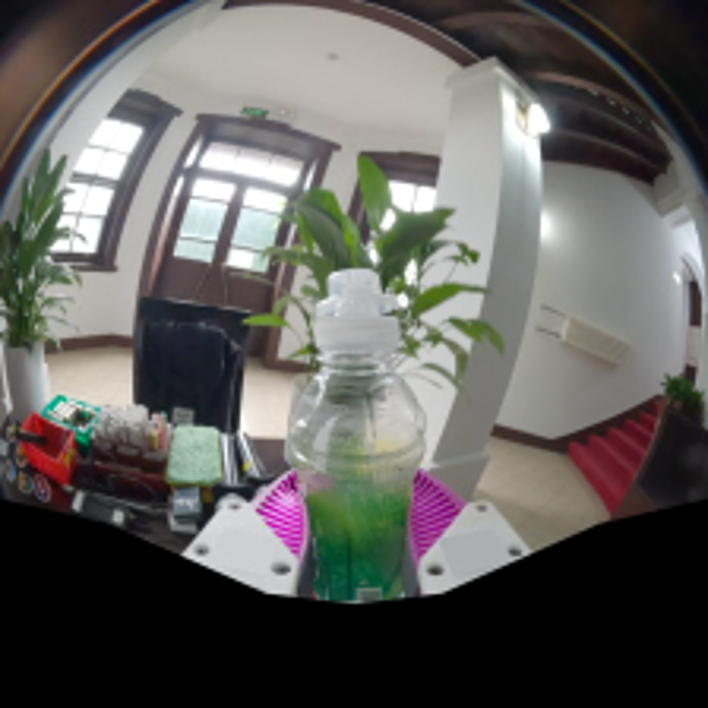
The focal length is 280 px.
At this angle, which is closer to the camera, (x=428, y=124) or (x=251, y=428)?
(x=251, y=428)

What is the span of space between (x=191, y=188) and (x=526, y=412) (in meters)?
4.761

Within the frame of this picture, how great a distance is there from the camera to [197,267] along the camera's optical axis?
286.2 centimetres

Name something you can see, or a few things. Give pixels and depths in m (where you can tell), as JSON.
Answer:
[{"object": "white pillar", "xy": [482, 222], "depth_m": 0.991}, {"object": "clear plastic bottle", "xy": [355, 444]}, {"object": "leafy green plant", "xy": [396, 270]}, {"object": "low table", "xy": [121, 469]}, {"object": "dark chair", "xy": [191, 365], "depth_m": 0.701}]

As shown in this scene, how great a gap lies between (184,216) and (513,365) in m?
3.628

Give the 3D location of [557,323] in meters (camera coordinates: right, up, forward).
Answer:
(2.150, 0.304, 2.340)

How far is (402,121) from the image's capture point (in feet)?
7.779

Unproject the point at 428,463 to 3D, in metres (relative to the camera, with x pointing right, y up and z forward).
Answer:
(0.304, -0.463, 1.065)

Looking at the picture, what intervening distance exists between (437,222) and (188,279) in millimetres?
3378

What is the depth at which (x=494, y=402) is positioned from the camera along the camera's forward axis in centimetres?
119.0

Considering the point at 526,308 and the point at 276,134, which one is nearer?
the point at 526,308

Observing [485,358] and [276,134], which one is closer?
[485,358]

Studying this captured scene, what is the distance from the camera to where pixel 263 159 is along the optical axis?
9.143 ft

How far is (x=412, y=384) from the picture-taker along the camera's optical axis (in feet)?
4.032

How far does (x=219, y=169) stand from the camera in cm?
256.8

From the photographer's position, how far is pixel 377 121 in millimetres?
2496

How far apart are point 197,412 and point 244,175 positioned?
3286 millimetres

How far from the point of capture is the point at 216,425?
2.380ft
